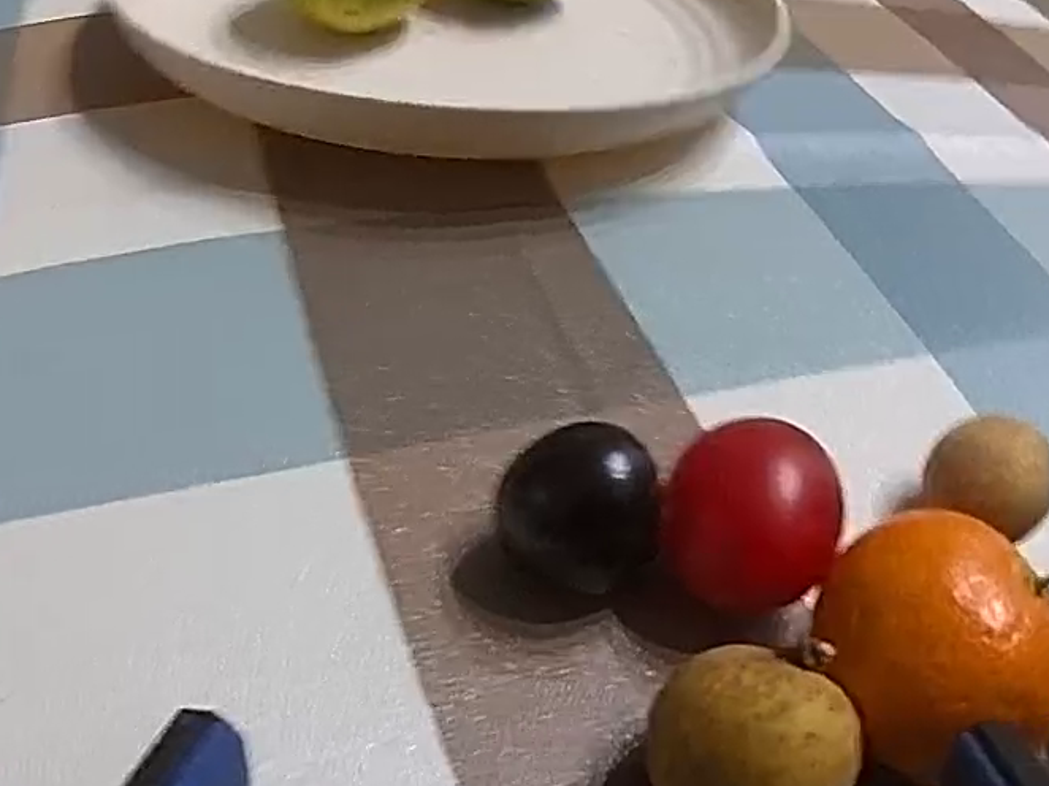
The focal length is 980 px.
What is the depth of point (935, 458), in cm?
16.9
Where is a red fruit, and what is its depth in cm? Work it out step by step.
Pixel: (756, 488)
Edge pixels: (753, 419), (753, 612)
Size in the image = 612 - 419 = 193 px
Real size ≈ 2.9 cm
Depth = focal length · real size / size in the image = 980 · 2.9 / 193 = 14.7 cm
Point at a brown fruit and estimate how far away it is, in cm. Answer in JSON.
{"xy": [756, 747], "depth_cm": 11.5}
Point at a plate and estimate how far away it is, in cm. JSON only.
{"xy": [667, 24], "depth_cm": 29.2}
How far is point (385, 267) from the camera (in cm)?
19.4
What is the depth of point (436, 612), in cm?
14.5
